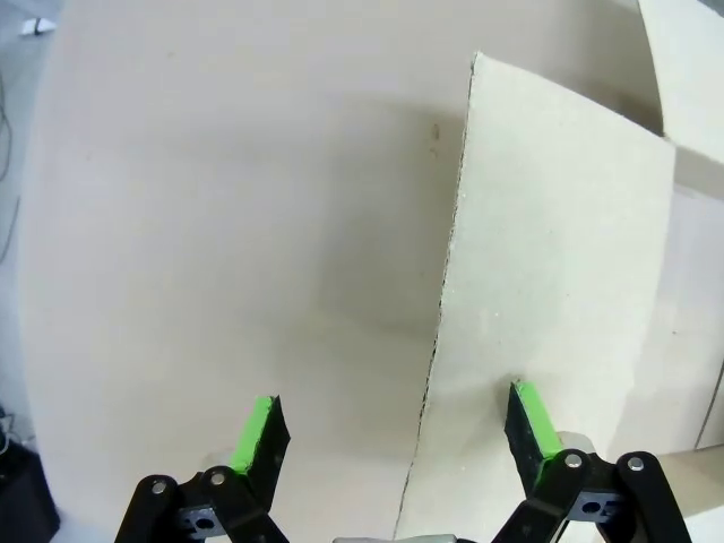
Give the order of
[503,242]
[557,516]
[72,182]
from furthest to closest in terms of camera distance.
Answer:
[72,182]
[503,242]
[557,516]

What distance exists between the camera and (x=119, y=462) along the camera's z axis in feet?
0.98

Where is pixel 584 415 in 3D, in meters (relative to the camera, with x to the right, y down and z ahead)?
(0.104, 0.065, 0.166)

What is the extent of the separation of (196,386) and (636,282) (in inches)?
11.42

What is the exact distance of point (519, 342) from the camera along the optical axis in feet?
0.51

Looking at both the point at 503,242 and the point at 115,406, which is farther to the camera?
the point at 115,406

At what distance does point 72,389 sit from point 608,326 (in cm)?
39.1

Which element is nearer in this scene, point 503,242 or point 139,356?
point 503,242

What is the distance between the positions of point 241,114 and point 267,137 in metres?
0.02

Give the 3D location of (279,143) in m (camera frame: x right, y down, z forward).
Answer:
(-0.053, -0.087, 0.252)

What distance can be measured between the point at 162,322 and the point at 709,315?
46.0 centimetres

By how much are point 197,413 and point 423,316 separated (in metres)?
0.19

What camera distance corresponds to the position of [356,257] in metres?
0.27

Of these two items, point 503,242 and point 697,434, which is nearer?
point 503,242

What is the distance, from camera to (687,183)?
24.5cm

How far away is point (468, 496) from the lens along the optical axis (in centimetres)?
16.5

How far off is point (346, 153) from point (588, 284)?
166 millimetres

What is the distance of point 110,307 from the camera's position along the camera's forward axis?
0.27m

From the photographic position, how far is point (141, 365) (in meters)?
0.28

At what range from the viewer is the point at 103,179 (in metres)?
0.26

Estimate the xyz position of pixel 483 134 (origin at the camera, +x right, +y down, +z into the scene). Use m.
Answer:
(0.045, -0.053, 0.141)

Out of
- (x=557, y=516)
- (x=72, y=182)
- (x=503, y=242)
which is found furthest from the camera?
(x=72, y=182)

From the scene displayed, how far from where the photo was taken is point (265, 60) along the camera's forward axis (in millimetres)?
242
